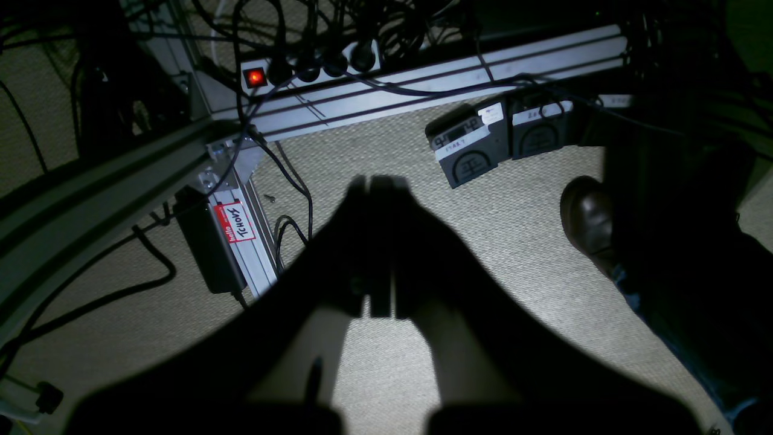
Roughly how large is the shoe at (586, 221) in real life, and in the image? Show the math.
True size ≈ 17.8 cm
Edge pixels: (583, 176), (590, 259)
Size in the image = √((590 − 583)² + (259 − 176)²) = 83 px
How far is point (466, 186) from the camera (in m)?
0.66
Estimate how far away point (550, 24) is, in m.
0.49
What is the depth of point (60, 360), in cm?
83.9
